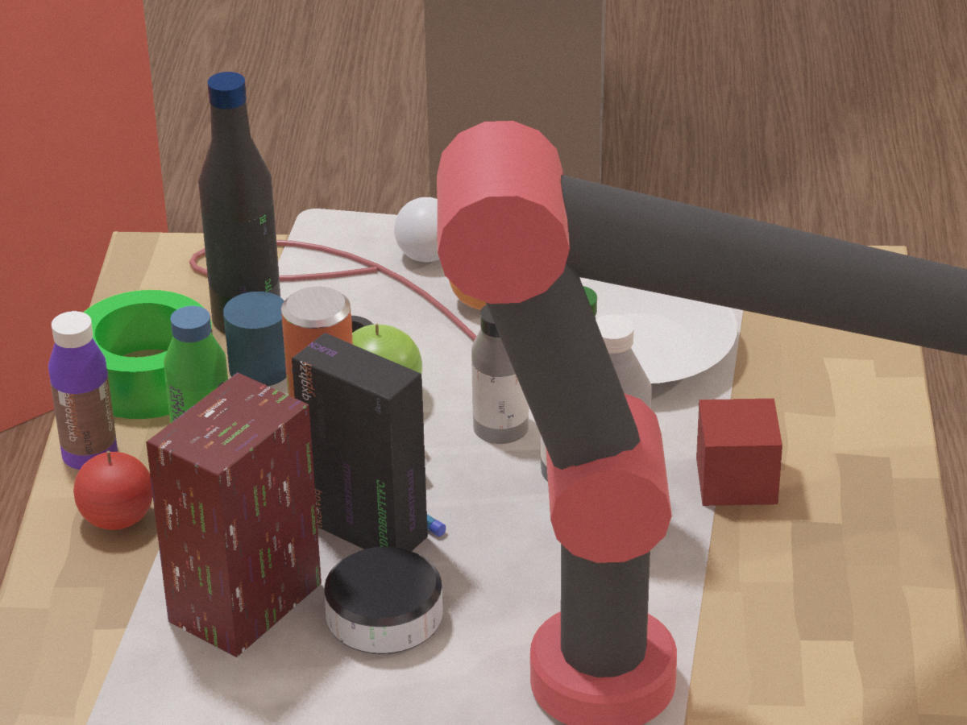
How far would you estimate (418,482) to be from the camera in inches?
71.36

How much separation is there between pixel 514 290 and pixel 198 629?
438mm

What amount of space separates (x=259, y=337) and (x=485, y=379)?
198 millimetres

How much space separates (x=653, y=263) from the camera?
1.52 meters

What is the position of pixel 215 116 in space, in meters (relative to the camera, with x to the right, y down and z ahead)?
(-0.214, -0.197, 1.957)

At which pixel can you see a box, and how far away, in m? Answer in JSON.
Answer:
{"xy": [235, 512], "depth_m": 1.683}

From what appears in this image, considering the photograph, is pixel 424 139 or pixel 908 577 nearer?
pixel 908 577

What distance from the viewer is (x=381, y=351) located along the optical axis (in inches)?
76.47

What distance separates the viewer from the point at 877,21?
414.8 centimetres

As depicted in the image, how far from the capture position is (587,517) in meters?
1.58

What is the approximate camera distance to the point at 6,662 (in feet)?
5.75

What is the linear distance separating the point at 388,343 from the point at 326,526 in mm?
172

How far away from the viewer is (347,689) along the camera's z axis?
1.72 m

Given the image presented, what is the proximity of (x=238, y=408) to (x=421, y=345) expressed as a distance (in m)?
0.37

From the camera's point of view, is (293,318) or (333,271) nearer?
(293,318)

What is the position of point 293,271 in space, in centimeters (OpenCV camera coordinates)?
(-16.6, -8.0, 214.2)

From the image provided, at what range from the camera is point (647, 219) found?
151.7 cm

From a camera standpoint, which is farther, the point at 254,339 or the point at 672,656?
the point at 254,339
